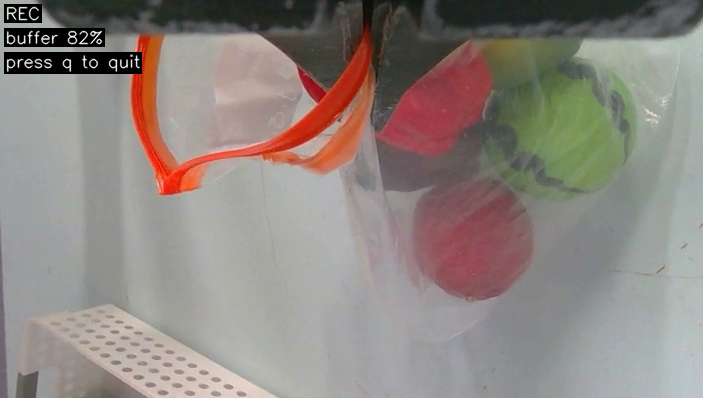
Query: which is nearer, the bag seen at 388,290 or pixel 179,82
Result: bag seen at 388,290
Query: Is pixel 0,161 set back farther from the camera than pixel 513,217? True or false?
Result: True.
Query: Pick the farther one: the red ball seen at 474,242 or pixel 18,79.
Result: pixel 18,79
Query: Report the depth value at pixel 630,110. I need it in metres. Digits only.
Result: 0.274
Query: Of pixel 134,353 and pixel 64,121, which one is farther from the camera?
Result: pixel 64,121
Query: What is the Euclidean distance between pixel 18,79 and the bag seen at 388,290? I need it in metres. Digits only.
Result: 0.530
